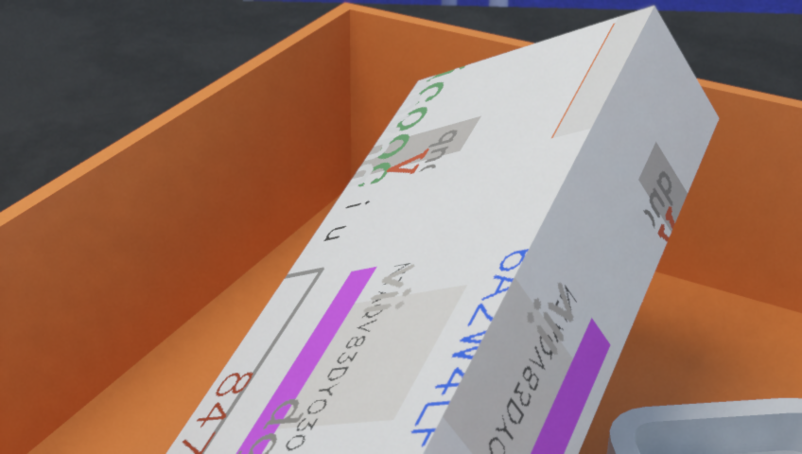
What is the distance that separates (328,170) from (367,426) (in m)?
0.218

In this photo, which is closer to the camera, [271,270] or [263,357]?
[263,357]

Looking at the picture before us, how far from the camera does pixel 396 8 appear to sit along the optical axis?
25.77 inches

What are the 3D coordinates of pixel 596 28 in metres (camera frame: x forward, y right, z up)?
(0.345, 0.054, 0.054)

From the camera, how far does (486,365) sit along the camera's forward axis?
0.852 feet

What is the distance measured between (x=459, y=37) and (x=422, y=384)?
199mm

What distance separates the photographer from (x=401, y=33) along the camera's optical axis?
1.455 ft

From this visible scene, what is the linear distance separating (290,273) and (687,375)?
13.2cm

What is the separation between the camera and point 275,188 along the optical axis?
0.437 metres

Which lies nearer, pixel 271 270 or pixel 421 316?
pixel 421 316

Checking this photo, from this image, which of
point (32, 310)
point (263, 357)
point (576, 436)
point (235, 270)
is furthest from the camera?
point (235, 270)

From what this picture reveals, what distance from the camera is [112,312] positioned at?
37.1cm

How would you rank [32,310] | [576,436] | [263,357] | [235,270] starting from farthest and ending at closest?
1. [235,270]
2. [32,310]
3. [263,357]
4. [576,436]

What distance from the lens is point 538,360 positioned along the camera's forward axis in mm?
273

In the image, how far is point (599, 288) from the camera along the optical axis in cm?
29.4

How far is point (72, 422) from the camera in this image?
365mm

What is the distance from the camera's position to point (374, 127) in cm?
46.8

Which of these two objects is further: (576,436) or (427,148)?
(427,148)

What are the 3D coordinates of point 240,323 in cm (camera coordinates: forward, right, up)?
(40.8, -5.2, -3.1)

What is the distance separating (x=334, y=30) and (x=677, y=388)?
171 mm

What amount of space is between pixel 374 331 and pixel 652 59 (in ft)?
0.352

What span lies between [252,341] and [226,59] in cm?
30.1

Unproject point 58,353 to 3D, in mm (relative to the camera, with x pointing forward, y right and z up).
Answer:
(354, -96, -35)
